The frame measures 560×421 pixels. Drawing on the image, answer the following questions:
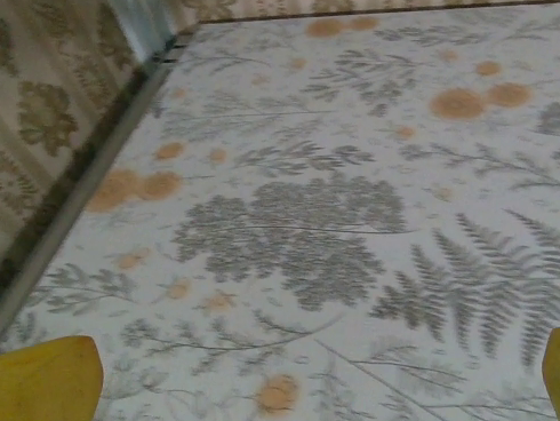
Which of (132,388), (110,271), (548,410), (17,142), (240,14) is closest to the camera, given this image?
(548,410)

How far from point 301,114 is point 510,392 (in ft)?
0.83

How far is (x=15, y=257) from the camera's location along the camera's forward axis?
1.293 feet

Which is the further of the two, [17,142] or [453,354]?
[17,142]

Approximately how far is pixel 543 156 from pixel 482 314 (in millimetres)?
131

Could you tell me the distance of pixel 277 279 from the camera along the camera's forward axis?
0.906ft

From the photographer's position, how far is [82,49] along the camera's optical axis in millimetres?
458

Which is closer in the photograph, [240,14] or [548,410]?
[548,410]

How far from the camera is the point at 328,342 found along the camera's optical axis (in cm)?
24.3

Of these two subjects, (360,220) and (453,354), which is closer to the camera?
(453,354)

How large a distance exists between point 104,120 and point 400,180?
342mm

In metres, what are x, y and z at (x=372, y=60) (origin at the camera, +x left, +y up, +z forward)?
(-0.086, 0.140, 0.403)

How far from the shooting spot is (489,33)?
394 mm

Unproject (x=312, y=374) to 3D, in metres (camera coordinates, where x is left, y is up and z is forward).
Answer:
(-0.017, -0.085, 0.234)

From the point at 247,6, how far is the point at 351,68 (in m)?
0.18

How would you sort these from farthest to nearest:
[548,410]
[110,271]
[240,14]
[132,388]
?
[240,14]
[110,271]
[132,388]
[548,410]

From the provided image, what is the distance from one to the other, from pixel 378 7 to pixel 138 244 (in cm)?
35.3

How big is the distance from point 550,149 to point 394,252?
0.14 metres

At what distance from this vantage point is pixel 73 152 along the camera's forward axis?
17.81 inches

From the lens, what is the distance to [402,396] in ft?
0.71

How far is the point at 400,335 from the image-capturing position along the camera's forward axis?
23.6cm

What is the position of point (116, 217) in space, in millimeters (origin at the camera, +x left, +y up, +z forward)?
(121, -5, 340)

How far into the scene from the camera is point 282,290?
27.0cm
